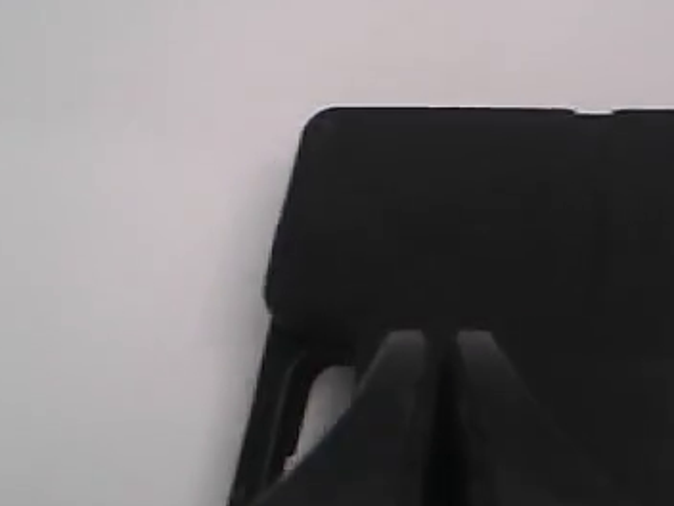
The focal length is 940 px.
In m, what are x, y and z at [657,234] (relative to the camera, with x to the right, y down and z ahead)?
(0.100, -0.005, 0.287)

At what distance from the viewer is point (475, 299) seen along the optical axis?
298 mm

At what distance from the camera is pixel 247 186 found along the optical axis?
409 millimetres

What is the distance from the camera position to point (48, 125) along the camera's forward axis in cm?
45.6

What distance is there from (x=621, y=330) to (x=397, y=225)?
0.082 meters

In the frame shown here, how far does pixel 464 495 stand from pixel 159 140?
14.27 inches

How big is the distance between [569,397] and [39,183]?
0.896 feet

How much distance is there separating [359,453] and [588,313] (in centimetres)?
21.1

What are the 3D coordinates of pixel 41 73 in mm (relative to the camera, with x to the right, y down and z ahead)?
(-142, -87, 470)

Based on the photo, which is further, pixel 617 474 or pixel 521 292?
pixel 521 292

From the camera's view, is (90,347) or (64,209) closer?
(90,347)

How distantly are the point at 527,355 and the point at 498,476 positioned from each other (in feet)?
0.688

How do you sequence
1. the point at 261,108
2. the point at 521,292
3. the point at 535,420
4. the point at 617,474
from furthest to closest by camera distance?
the point at 261,108 → the point at 521,292 → the point at 617,474 → the point at 535,420

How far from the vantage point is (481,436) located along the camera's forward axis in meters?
0.090

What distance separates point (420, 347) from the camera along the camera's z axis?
112 millimetres

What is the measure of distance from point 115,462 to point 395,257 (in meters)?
0.146

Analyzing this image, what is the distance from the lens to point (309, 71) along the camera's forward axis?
1.385 feet

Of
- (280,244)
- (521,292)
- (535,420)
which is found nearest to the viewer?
(535,420)

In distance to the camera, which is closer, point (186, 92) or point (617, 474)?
point (617, 474)

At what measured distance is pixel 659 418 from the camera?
10.53 inches

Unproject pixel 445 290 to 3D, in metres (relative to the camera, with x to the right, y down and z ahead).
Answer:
(0.035, 0.012, 0.302)

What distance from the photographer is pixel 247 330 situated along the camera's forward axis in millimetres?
383

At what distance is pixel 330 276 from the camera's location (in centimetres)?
31.7
